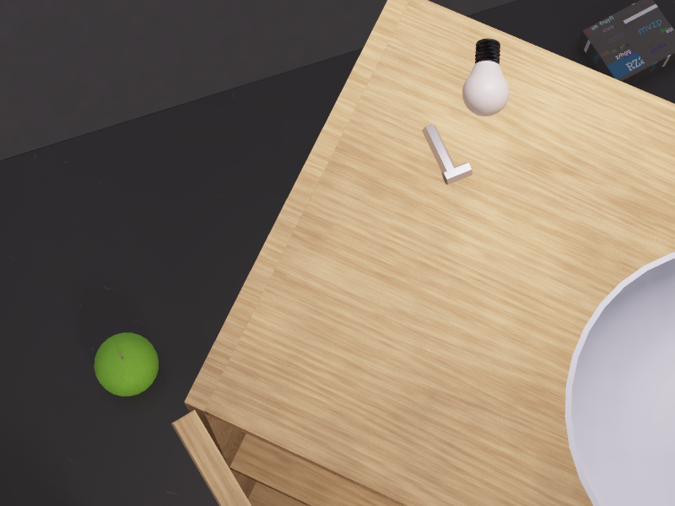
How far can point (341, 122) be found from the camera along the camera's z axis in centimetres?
73.6

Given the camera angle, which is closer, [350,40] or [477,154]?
[477,154]

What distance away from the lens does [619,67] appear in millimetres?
1410

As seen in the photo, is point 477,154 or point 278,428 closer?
point 278,428

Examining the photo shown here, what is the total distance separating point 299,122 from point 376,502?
0.62 m

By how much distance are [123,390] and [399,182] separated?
63.2 centimetres

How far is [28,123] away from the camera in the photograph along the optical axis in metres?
2.43

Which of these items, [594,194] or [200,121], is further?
[200,121]

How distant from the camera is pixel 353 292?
70.7cm

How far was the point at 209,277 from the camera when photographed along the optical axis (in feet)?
4.47

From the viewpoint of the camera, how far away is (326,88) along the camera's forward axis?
142.8 centimetres

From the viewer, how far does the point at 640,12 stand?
1430 mm

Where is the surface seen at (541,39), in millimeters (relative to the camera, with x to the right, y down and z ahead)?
(223, -234, 1449)

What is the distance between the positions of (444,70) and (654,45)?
737 mm

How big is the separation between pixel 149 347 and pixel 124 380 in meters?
0.04

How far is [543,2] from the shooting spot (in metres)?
1.46

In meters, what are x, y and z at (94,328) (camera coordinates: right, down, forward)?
(-0.248, 0.077, 1.346)

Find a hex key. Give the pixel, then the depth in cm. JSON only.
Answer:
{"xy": [445, 157], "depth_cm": 72.3}
